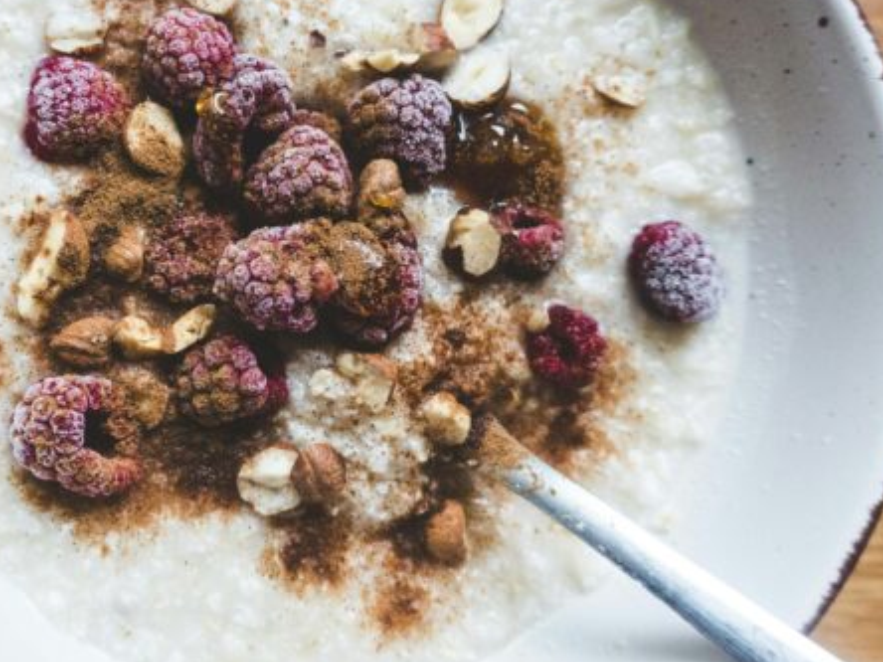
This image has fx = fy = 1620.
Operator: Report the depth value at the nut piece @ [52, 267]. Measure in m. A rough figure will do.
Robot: 0.27
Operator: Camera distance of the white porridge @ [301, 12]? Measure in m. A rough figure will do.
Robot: 0.28
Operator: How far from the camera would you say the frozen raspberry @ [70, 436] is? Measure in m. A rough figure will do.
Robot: 0.27
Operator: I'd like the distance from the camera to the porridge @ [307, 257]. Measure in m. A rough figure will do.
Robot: 0.27
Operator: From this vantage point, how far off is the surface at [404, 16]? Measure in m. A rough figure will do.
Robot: 0.28
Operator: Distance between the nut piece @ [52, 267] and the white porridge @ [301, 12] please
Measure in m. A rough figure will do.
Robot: 0.06
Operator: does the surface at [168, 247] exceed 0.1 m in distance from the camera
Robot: yep
